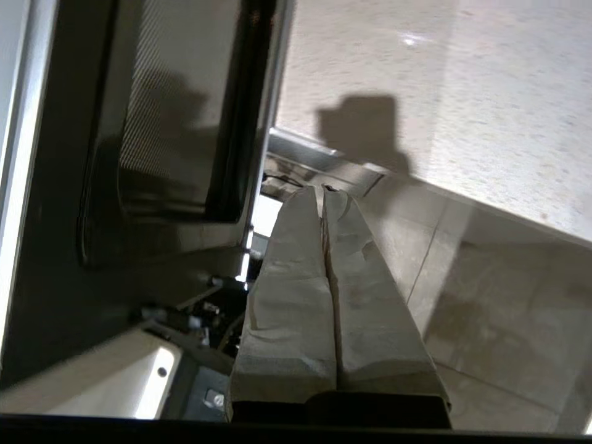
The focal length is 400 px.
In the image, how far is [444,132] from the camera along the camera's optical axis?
35.5 cm

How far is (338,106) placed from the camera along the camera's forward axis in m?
0.363

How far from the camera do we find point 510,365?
36.8cm

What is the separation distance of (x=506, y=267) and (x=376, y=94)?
7.66 inches

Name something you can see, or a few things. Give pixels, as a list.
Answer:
- open door (69, 185)

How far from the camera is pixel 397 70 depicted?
0.357 m

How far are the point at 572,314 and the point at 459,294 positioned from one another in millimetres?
96

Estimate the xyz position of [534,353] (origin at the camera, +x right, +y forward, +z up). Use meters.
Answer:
(0.215, 0.364, -0.119)

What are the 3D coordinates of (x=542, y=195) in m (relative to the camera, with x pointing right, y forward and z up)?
(0.213, 0.349, 0.023)

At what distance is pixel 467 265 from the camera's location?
1.203 feet

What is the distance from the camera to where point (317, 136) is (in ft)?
1.204

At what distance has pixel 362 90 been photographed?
0.360 meters

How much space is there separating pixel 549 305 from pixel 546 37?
232 mm

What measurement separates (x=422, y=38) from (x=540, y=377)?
32.3 centimetres

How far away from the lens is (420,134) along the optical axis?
0.357 meters
